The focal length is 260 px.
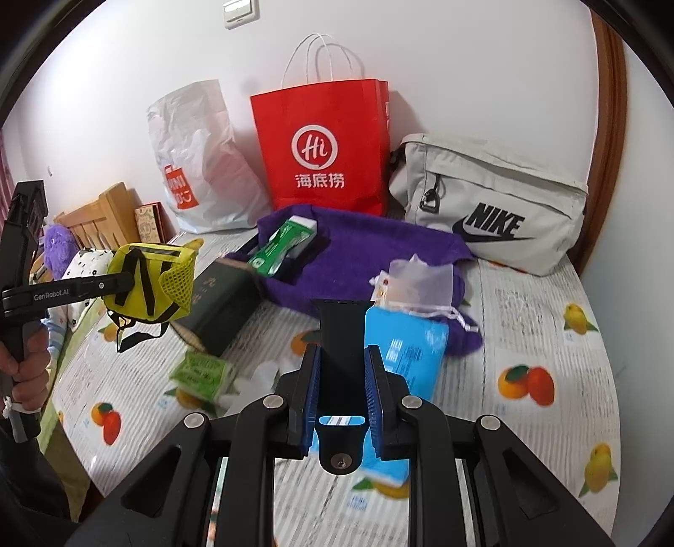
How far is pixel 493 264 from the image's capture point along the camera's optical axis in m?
0.39

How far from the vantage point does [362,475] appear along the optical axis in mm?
186

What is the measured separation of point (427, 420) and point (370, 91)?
1.386 feet

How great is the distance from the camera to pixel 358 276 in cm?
37.5

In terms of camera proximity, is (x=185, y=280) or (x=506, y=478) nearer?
(x=506, y=478)

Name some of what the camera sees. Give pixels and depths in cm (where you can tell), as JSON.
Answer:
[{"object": "wooden headboard", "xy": [101, 219]}, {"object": "blue tissue pack", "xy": [405, 349], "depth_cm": 21.7}, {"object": "sheer drawstring pouch", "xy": [417, 282], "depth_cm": 31.8}, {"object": "black watch strap", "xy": [341, 333], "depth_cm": 11.9}, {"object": "purple towel", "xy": [379, 253], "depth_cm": 41.3}, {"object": "dark green box", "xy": [223, 299], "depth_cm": 28.4}]

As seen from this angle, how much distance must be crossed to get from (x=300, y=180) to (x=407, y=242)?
0.23 m

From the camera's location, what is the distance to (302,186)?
46.4cm

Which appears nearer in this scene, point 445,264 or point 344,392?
point 344,392

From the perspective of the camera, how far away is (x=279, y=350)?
298 mm

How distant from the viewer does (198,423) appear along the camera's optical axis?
60 millimetres

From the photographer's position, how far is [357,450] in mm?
96

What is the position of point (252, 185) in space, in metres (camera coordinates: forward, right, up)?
(0.479, -0.184, 0.206)

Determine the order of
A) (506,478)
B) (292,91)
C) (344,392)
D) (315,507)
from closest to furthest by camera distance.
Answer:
(506,478) < (344,392) < (315,507) < (292,91)

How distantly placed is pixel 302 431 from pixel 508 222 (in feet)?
1.31

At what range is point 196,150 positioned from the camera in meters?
0.37

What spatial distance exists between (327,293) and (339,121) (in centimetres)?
27.8

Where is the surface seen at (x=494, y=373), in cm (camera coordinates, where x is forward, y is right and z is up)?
(24.5, 17.1, -9.9)
